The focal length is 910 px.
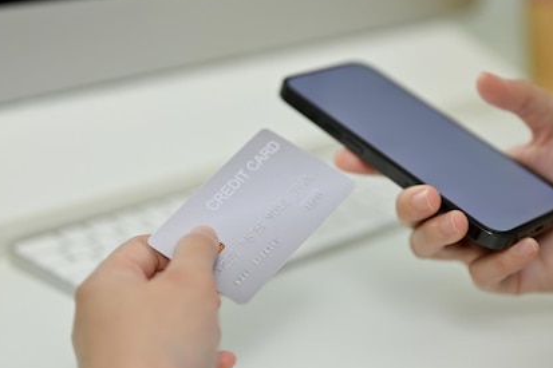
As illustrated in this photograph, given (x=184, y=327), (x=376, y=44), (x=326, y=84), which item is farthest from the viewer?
(x=376, y=44)

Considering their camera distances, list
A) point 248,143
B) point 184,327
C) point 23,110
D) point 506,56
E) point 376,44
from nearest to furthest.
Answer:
point 184,327, point 248,143, point 23,110, point 376,44, point 506,56

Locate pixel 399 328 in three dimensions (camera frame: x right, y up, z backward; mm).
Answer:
(68, -79, -494)

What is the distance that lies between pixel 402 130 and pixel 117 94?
265 mm

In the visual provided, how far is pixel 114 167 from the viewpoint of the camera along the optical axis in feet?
2.00

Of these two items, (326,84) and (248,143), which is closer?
(248,143)

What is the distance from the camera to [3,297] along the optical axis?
0.52 meters

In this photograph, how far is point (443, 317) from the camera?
19.9 inches

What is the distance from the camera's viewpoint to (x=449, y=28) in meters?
0.90

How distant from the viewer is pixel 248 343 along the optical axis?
478 millimetres

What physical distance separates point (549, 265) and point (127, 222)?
0.26 meters

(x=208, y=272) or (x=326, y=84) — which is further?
(x=326, y=84)

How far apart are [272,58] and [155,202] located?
0.80ft

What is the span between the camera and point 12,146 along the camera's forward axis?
0.61 meters

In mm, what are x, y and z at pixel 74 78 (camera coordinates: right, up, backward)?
(-148, 78, -680)

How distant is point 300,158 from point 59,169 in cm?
21

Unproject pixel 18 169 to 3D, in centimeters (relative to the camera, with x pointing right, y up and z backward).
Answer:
(-16, 1, -59)

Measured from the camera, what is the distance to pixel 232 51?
77 centimetres

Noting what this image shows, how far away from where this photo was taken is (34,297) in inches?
20.3

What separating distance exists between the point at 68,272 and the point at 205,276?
0.16 m

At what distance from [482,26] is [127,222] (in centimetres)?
58

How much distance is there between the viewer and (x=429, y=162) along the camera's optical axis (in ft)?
1.63

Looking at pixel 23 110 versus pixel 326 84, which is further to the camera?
pixel 23 110
